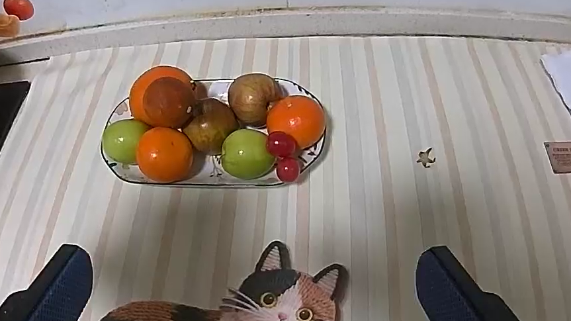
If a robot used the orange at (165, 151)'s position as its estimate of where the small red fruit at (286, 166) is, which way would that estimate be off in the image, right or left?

Left.

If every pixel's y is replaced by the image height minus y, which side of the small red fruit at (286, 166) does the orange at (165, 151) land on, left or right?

Left.

